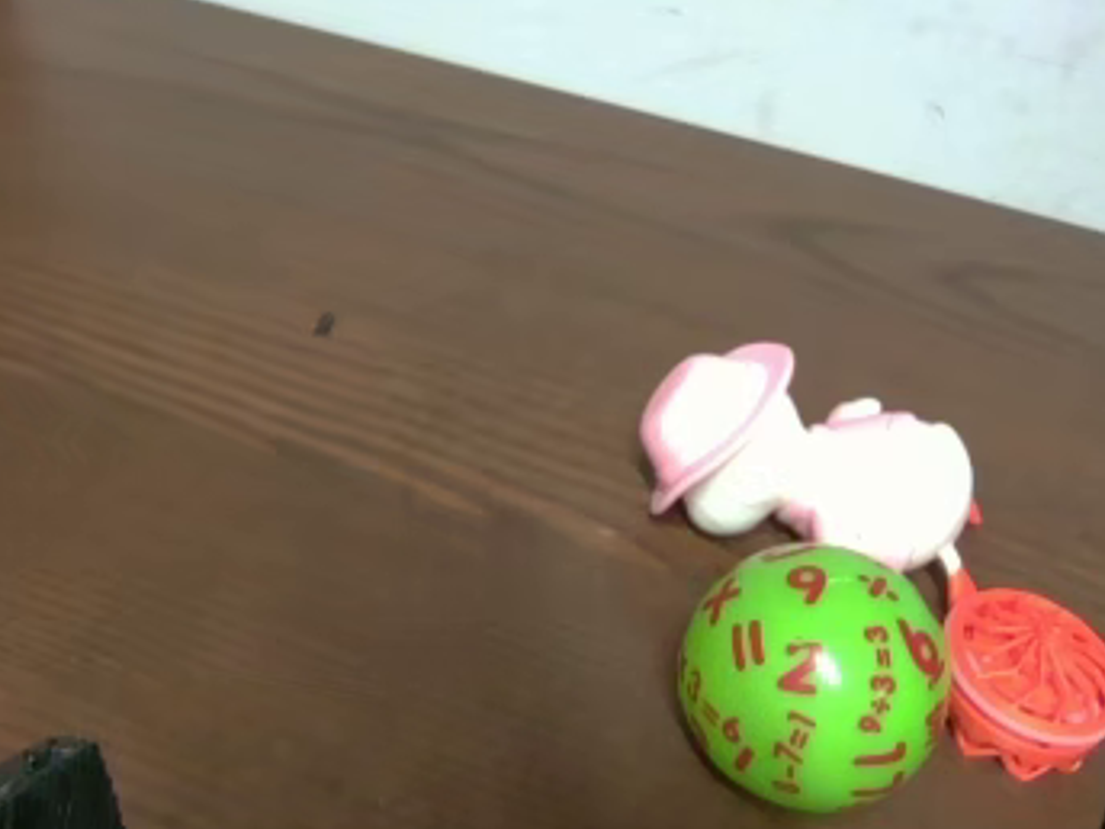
A grasp on the green numbered ball requires a jaw opening of about 6.1 centimeters.
Measured from the camera, the soft pink toy is 32.3 centimeters away.
